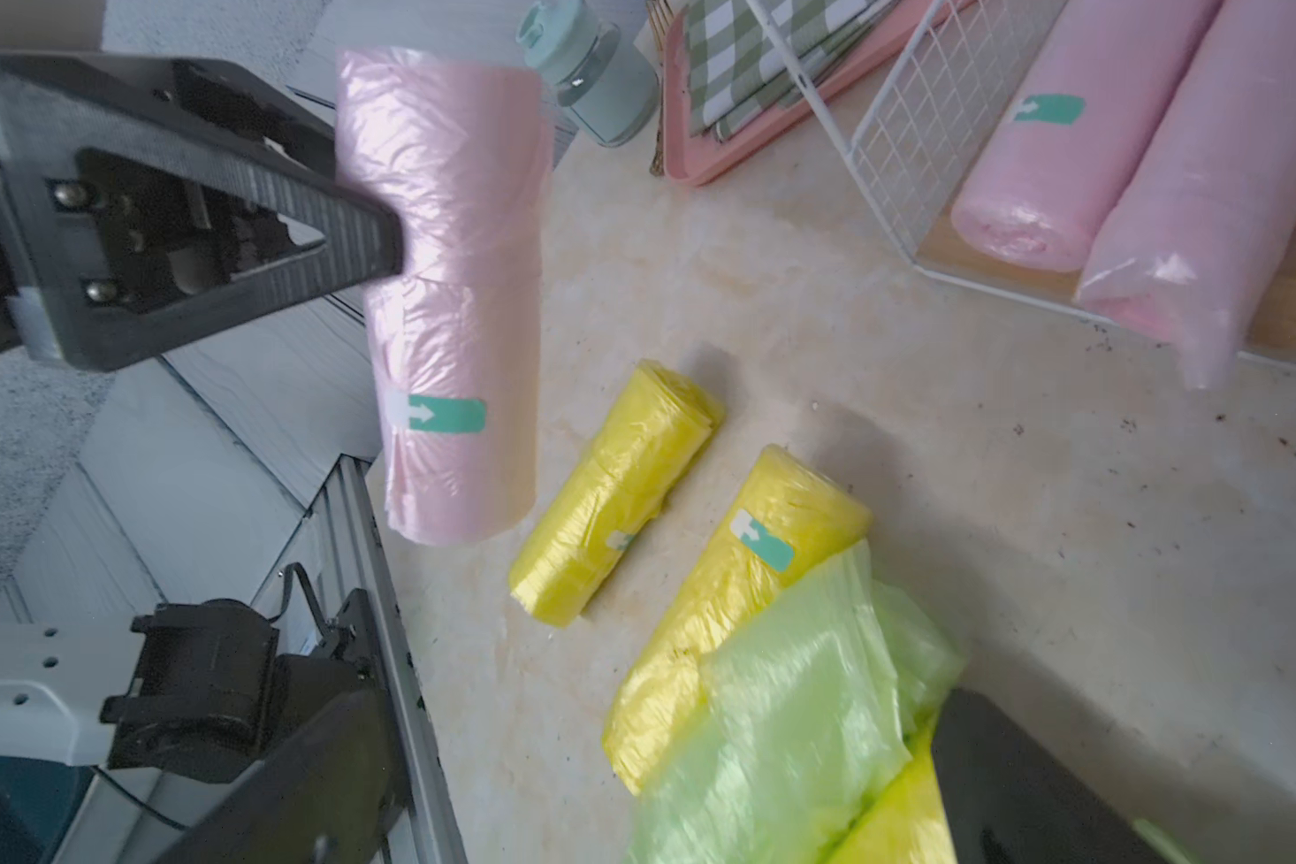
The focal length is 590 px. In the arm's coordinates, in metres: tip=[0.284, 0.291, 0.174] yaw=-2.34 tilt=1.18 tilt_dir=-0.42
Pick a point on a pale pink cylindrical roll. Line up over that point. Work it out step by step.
Pale pink cylindrical roll: at (1055, 167)
Going straight down, the gripper lands at: (979, 759)
Offset right in the image ~ 0.085 m
Offset up in the image ~ 0.156 m
Image right, in the arm's axes = (cos(yaw), sin(yaw)) = (cos(-2.34), sin(-2.34)) = (-0.696, -0.718)
Image up, in the arm's axes = (-sin(yaw), cos(yaw)) = (0.718, -0.696)
Move = offset right * image right + offset up * image up = 0.085 * (-0.696, -0.718) + 0.156 * (0.718, -0.696) = (0.053, -0.170) m
New position = tip + move = (0.284, 0.291) + (0.053, -0.170) = (0.337, 0.121) m
Length of the move = sqrt(0.053**2 + (-0.170)**2) = 0.178 m
Lined up already (within 0.02 m)? 0.178 >= 0.02, so no
